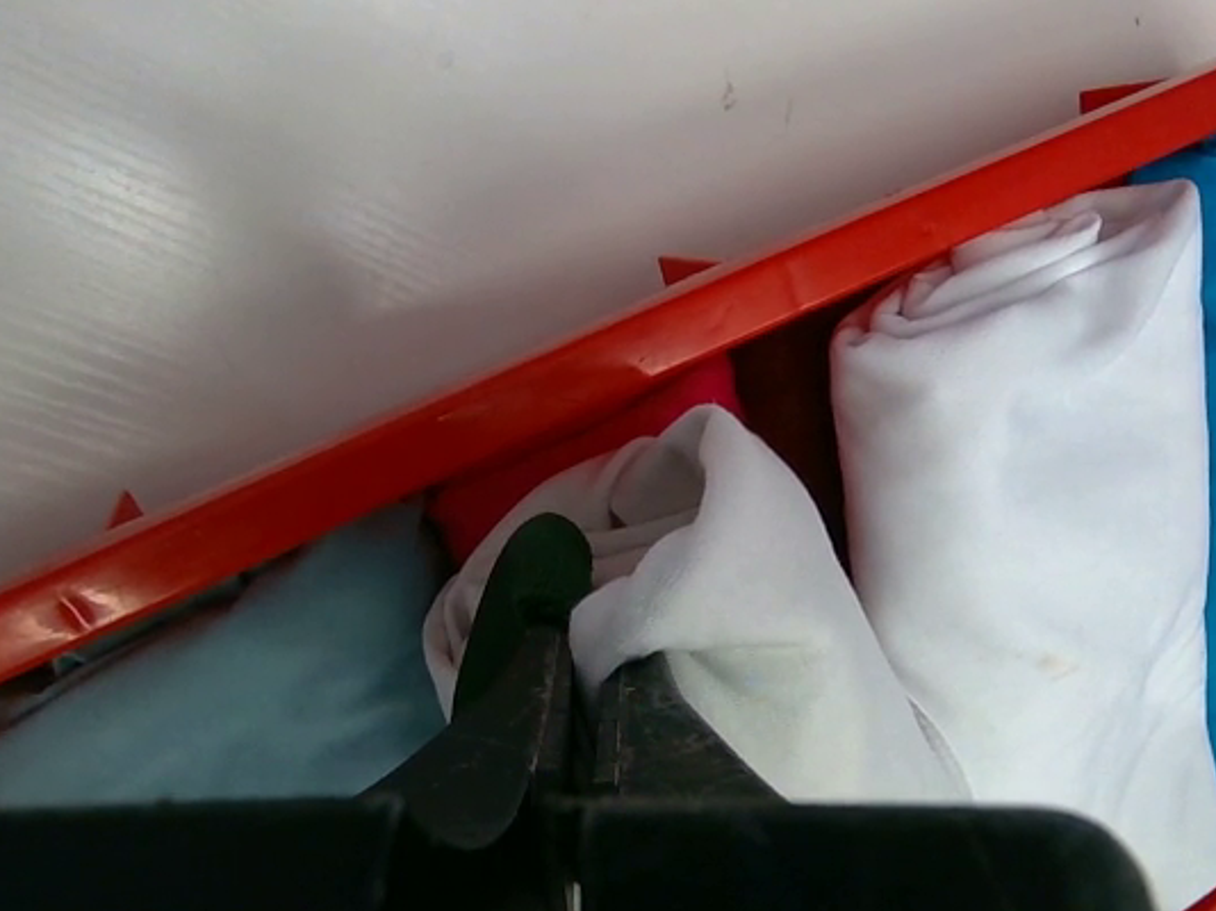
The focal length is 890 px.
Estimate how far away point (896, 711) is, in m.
0.190
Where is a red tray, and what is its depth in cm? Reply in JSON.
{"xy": [149, 565], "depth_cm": 15.1}
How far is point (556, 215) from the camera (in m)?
0.231
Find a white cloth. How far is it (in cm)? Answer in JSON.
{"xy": [1019, 395], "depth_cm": 19.6}
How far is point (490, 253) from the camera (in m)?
0.228
